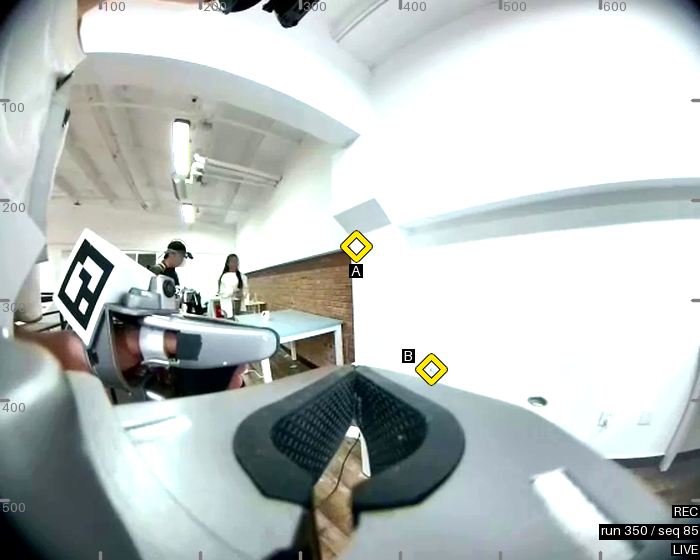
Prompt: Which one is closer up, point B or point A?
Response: point B

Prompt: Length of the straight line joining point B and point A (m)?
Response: 0.95

